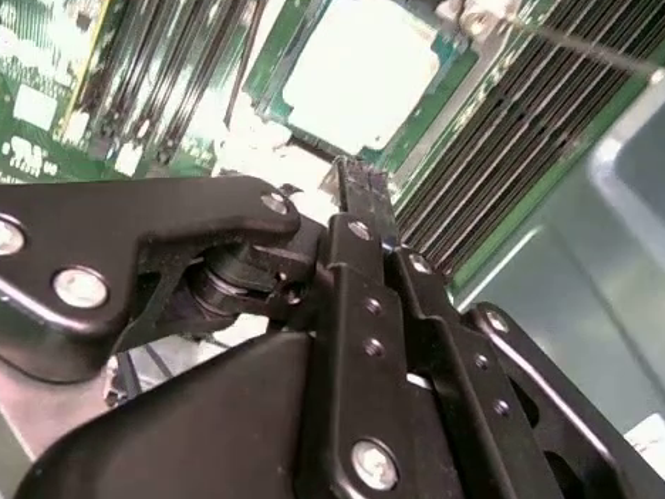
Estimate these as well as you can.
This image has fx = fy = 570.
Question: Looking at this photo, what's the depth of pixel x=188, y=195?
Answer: About 10.4 cm from the camera.

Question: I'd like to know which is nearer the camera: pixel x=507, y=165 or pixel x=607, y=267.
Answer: I'd say pixel x=607, y=267.

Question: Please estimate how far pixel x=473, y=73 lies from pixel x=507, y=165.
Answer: roughly 3.9 cm

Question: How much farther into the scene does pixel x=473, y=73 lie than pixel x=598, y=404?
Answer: 3.4 cm behind.

